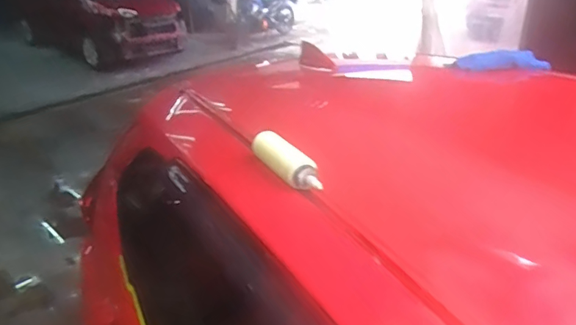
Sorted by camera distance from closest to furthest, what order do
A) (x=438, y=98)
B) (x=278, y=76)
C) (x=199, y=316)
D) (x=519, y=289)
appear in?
(x=519, y=289), (x=199, y=316), (x=438, y=98), (x=278, y=76)

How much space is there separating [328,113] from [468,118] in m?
0.43

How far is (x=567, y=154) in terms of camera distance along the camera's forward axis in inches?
50.60

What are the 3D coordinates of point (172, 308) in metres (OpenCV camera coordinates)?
(-0.317, 0.399, 1.240)

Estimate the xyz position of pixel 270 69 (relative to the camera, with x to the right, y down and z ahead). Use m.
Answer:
(-0.107, -0.575, 2.798)

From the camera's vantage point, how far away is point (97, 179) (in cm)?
187.6

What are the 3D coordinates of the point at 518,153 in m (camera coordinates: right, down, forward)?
(0.672, -0.028, 1.322)

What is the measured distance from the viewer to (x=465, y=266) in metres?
0.56

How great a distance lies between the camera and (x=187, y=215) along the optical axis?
1.27 meters

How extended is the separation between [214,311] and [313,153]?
1.725 ft

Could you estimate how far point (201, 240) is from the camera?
1227mm

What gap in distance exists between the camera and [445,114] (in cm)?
135.8

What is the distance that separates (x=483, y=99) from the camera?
4.462 ft

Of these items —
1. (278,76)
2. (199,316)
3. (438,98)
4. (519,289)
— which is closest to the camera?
(519,289)

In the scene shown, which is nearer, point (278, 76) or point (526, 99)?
point (526, 99)

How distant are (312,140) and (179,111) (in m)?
1.20

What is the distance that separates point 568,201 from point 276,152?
96.1cm

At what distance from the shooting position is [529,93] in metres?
1.30

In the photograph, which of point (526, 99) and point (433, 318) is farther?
point (526, 99)

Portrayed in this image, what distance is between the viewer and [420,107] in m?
1.39

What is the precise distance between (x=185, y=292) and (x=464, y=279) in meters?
0.86

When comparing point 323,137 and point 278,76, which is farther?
point 278,76

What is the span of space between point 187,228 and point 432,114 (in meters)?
0.79
